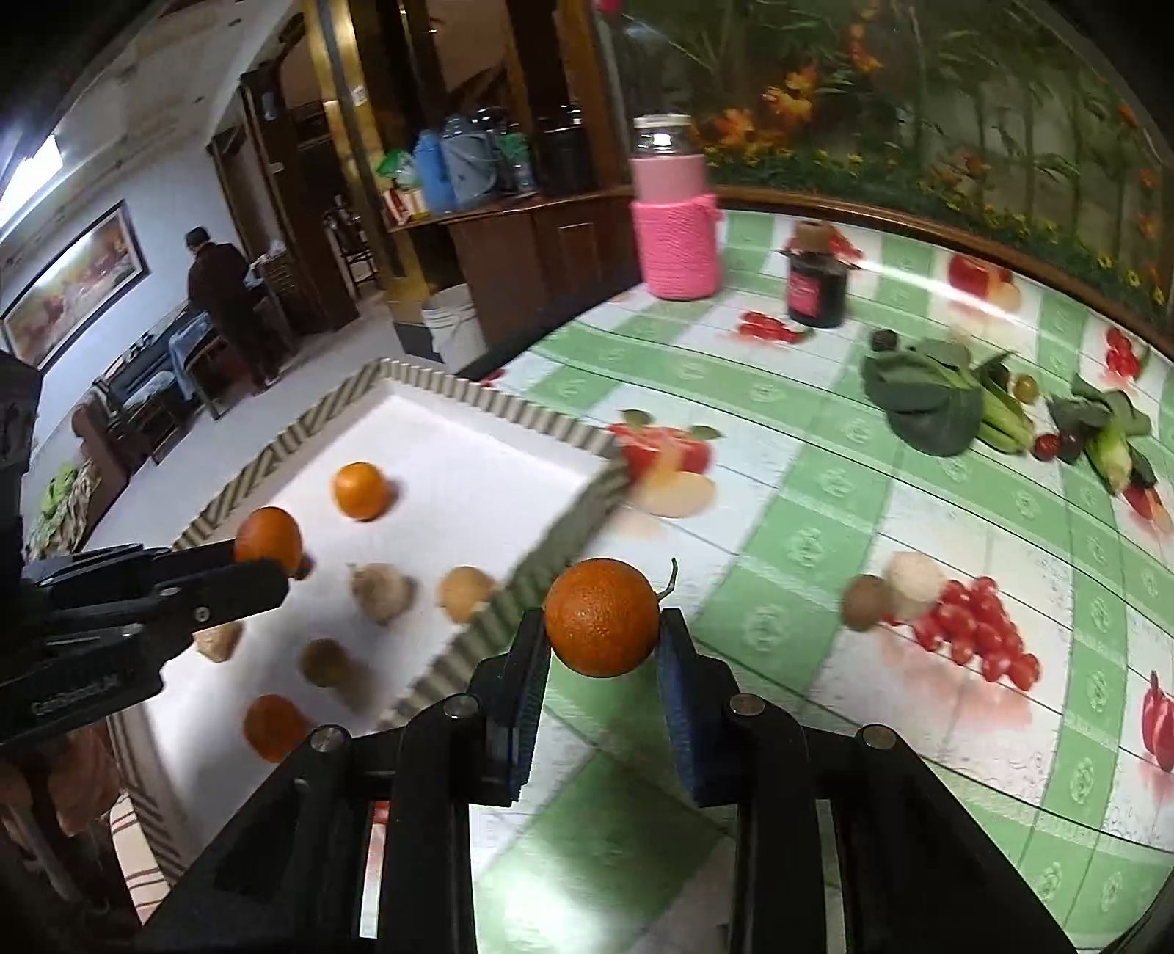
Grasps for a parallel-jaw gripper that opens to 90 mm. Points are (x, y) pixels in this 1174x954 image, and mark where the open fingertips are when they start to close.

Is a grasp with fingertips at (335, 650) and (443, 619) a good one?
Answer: No

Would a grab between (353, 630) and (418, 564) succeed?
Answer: Yes

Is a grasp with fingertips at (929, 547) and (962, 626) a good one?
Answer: No

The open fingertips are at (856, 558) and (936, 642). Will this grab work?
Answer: Yes

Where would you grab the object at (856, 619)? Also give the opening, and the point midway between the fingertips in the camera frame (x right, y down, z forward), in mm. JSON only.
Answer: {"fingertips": [[869, 549], [903, 646]], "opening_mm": 52, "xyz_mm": [128, 40, 169]}

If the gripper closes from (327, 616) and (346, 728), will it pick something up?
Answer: Yes

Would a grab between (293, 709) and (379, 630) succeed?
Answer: No

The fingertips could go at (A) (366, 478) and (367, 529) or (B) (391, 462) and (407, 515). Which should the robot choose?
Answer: A

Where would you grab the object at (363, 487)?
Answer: [[334, 514], [400, 488]]

